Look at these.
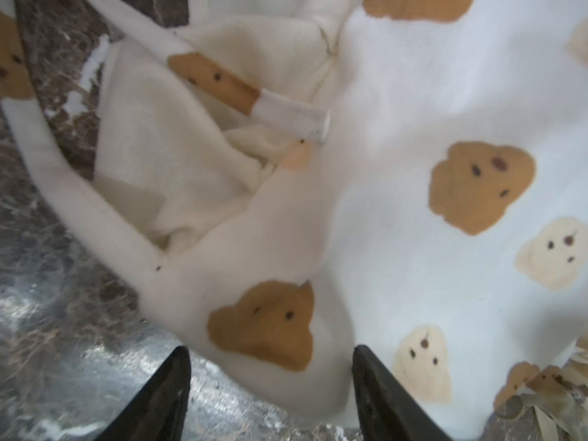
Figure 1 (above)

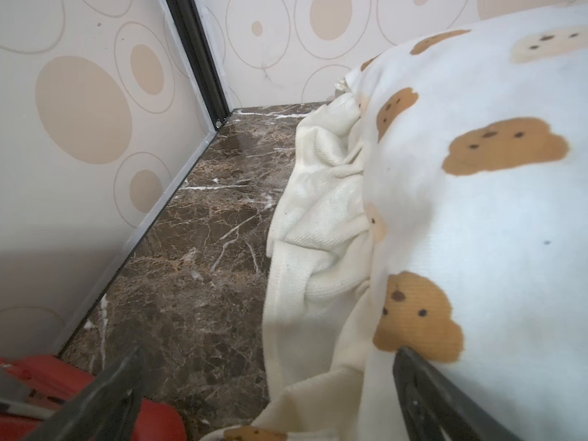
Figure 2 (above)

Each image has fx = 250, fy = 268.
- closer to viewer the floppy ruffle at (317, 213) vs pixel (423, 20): The floppy ruffle at (317, 213)
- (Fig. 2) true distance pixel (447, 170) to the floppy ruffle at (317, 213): 9.7 cm
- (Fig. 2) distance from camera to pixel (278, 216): 22.6 cm
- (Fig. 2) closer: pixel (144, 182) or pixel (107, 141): Pixel (107, 141)
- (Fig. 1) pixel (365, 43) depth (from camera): 9.1 cm
